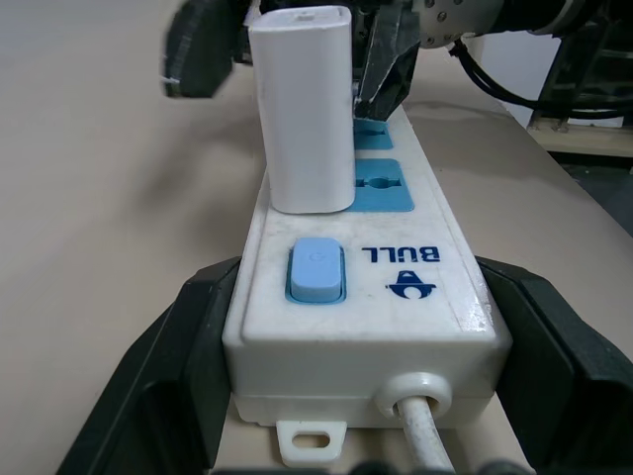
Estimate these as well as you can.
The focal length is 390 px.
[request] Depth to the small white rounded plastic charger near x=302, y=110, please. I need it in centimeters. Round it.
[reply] about 9cm
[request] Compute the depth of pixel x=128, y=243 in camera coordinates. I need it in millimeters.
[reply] about 145mm
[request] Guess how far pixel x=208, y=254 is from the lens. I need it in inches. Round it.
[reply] about 6in
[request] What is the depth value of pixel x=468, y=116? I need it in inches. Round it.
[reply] about 11in
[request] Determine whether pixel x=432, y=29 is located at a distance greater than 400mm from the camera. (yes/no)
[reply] no
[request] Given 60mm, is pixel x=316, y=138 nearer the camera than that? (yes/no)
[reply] no
